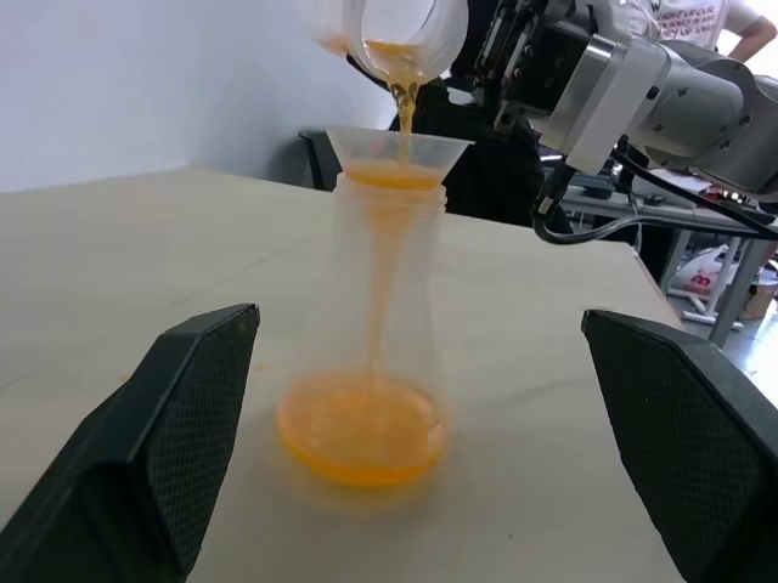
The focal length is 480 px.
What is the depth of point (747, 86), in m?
0.225
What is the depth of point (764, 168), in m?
0.235
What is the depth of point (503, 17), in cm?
19.7
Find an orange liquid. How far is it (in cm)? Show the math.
Position in the image: (338, 437)
Edge pixels: (278, 415), (443, 444)
Size in pixels = √((443 − 278)² + (444 − 415)²) = 168 px
Physical size ≈ 8.6 cm
Distance = focal length × physical size ÷ size in pixels = 480 × 8.6 ÷ 168 = 24.6 cm
